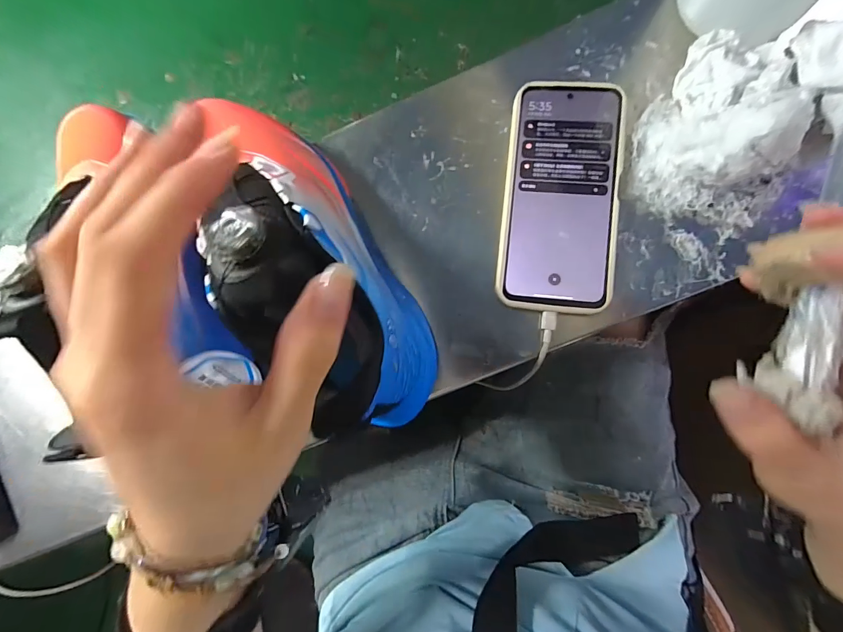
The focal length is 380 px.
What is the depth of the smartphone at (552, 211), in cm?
28.5
